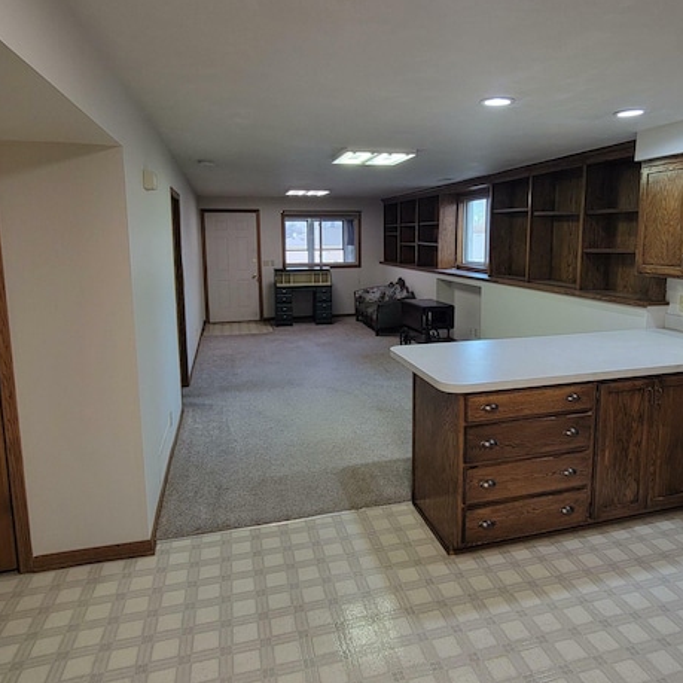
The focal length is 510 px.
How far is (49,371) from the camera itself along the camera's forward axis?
2413 millimetres

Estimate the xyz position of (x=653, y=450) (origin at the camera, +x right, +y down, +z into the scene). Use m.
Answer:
(1.68, 0.58, 2.65)

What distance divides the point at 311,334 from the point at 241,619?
5.88 meters

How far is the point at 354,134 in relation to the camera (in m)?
3.42

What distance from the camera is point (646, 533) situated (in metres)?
2.62

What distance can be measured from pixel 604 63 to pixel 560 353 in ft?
4.89

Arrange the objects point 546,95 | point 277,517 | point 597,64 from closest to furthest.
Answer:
point 597,64 < point 546,95 < point 277,517

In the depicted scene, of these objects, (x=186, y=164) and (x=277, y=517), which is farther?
(x=186, y=164)

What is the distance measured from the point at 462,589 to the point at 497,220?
406 centimetres

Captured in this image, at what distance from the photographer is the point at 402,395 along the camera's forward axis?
4.86m

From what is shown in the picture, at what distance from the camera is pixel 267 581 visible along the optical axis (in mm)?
2397

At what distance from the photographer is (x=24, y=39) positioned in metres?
1.19

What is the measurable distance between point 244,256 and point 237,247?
195 millimetres

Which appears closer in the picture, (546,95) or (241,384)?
(546,95)

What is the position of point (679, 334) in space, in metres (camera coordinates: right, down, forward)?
(2.28, -0.05, 3.25)

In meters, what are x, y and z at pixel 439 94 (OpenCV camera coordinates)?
(0.49, -1.23, 2.40)

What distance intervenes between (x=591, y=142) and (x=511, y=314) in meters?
1.93

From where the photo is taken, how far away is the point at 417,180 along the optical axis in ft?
20.3

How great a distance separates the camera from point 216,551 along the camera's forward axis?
2646 millimetres

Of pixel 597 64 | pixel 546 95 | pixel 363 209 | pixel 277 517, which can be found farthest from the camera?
pixel 363 209

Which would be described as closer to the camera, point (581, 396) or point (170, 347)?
point (581, 396)

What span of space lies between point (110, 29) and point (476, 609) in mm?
2564

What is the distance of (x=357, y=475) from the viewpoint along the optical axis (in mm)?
3338
